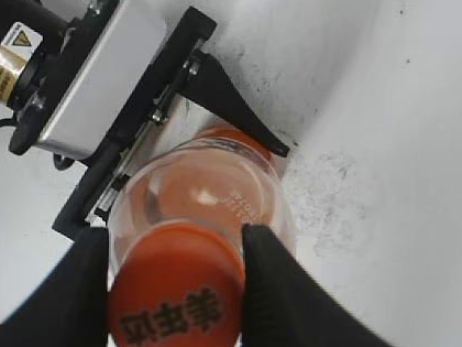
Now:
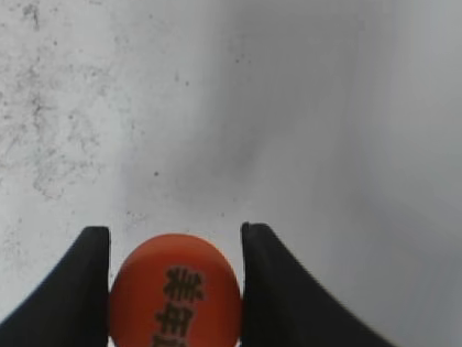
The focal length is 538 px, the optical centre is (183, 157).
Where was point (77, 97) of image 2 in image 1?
[350, 215]
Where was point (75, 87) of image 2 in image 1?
[351, 210]
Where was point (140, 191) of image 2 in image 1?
[363, 267]
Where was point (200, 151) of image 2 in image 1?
[400, 259]
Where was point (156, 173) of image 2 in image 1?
[375, 262]
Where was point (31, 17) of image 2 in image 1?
[342, 172]
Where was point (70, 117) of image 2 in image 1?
[343, 222]
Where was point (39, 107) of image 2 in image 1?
[330, 213]
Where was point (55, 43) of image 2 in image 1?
[349, 188]
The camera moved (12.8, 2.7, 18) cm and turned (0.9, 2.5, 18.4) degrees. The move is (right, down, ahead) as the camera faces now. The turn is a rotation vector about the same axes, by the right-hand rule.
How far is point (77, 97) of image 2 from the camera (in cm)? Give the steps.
In image 1: (350, 215)
Lens distortion: small
Corrected for the turn = (350, 215) rotated by (-0.9, -2.5, -18.4) degrees = (336, 171)
Shift in x = 336 − 77 = 259 px
Pixels from centre = 336 − 183 = 153 px
Depth = (focal length × move right − pixels from centre × move ahead) / shift = (538 × 12.8 − 153 × 18) / 259 = (6886.4 − 2754) / 259 = 4132.4 / 259 = 16.0 cm
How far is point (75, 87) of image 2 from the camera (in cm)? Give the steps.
In image 1: (351, 210)
Lens distortion: small
Corrected for the turn = (351, 210) rotated by (-0.9, -2.5, -18.4) degrees = (335, 166)
Shift in x = 335 − 75 = 260 px
Pixels from centre = 335 − 183 = 152 px
Depth = (focal length × move right − pixels from centre × move ahead) / shift = (538 × 12.8 − 152 × 18) / 260 = (6886.4 − 2736) / 260 = 4150.4 / 260 = 16.0 cm
